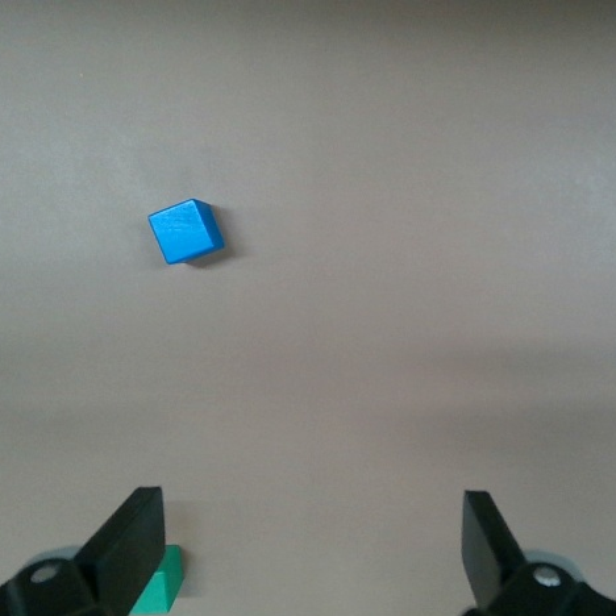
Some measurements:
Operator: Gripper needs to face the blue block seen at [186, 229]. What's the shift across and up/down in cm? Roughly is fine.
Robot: Left 14 cm, then up 11 cm.
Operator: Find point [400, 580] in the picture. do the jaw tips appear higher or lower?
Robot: Higher.
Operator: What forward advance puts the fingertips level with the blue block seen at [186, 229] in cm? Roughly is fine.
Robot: Approximately 33 cm.
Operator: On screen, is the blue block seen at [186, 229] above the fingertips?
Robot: Yes.
